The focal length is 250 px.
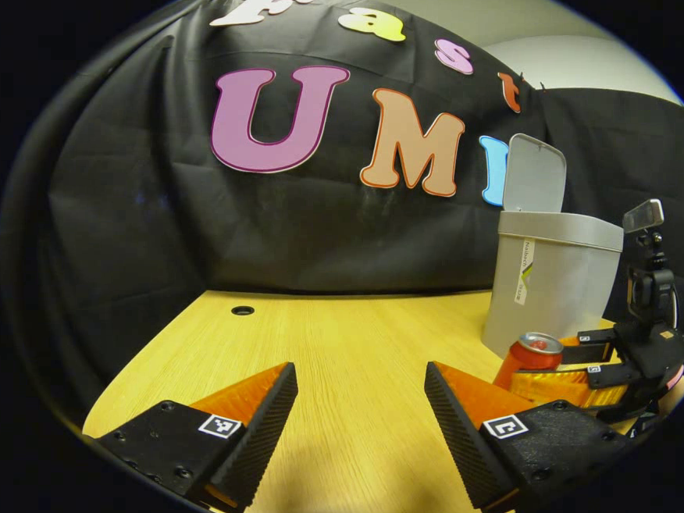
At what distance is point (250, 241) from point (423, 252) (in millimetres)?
441

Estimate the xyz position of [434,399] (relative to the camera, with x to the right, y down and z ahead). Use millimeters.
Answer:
(50, 91, 111)

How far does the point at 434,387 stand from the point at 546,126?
1264 mm

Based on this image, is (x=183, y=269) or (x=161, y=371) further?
(x=183, y=269)

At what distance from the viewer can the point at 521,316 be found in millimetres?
303

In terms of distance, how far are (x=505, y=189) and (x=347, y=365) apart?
1.432ft

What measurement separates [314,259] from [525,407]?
21.81 inches

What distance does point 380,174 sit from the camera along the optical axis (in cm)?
55.3

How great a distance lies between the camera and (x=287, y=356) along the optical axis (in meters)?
0.357

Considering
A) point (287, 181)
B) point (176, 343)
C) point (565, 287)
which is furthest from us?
point (287, 181)

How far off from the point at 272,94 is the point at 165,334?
594 mm

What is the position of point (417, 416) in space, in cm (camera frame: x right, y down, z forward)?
(8.3, 20.9, 22.2)

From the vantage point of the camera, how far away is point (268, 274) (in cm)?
59.3

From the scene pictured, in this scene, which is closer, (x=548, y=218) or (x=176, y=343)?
(x=548, y=218)

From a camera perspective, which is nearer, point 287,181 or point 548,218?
point 548,218

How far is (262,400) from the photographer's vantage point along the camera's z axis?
9.3 centimetres

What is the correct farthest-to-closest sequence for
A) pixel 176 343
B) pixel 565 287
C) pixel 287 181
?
pixel 287 181
pixel 176 343
pixel 565 287

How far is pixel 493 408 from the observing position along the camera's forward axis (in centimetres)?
7.4

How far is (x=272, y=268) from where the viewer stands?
23.15 inches

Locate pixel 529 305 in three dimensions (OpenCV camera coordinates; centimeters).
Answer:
(27.9, 8.3, 29.0)

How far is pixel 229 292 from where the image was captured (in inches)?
24.61

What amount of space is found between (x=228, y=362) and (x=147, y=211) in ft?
1.378

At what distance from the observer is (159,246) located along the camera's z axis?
0.480 m
